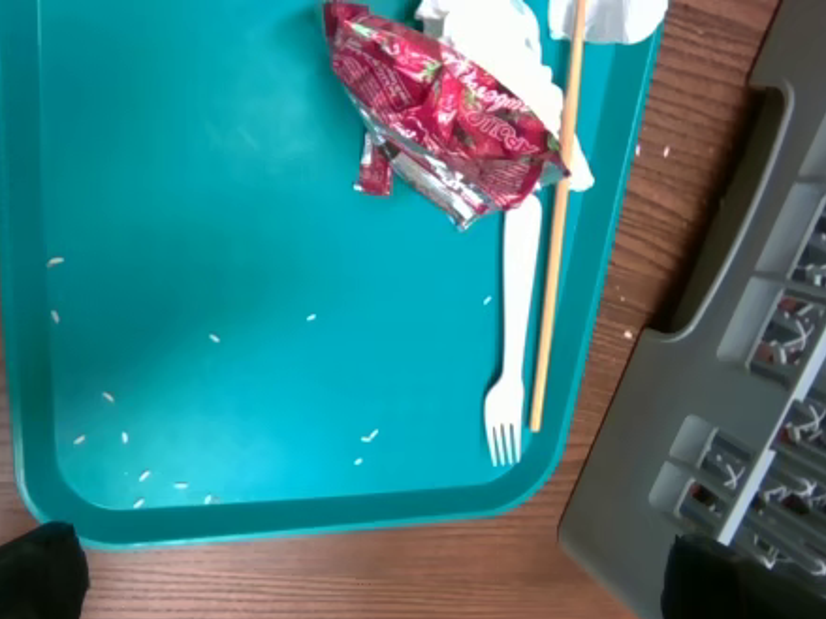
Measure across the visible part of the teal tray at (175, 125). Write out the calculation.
Physical size ≈ 30.0 cm
Edges: (0, 273), (603, 273)
Apparent size = 603 - 0 = 603 px
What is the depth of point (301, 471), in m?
0.342
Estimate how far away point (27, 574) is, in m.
0.080
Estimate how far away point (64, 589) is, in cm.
9.0
